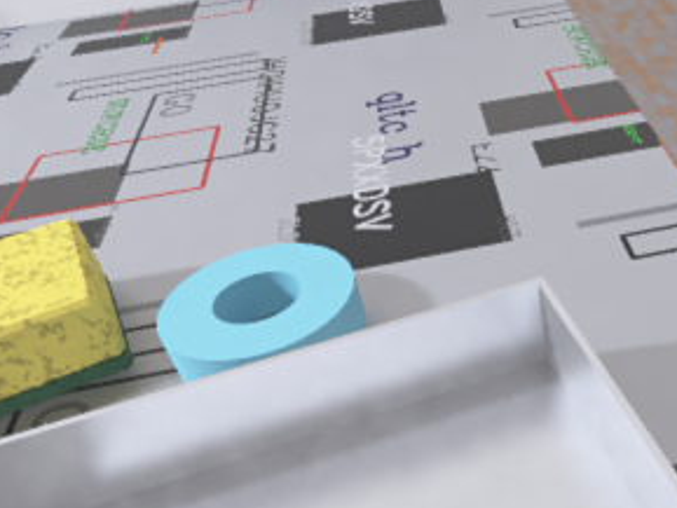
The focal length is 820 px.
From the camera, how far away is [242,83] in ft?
1.85

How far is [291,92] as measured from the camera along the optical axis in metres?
0.54

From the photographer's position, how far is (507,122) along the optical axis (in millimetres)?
439

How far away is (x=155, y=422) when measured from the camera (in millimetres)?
258

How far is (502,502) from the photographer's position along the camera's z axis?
8.81 inches

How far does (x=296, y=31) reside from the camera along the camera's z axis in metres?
0.63

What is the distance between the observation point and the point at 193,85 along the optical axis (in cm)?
57.8

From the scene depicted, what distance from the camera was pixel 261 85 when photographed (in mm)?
555
